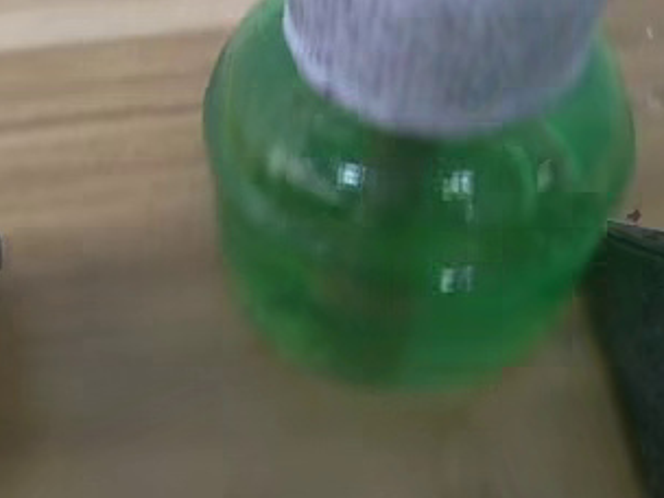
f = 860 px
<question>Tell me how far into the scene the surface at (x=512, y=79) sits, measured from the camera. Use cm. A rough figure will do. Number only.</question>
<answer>7</answer>
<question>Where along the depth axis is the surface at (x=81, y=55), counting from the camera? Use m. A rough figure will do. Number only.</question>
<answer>0.14</answer>
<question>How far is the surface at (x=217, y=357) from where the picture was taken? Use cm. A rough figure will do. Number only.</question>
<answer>11</answer>
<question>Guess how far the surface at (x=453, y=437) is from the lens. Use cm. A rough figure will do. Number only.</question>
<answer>10</answer>
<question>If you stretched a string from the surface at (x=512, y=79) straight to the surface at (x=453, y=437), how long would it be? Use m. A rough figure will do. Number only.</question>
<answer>0.05</answer>
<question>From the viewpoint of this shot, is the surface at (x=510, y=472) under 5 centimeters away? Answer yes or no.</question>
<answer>No.</answer>
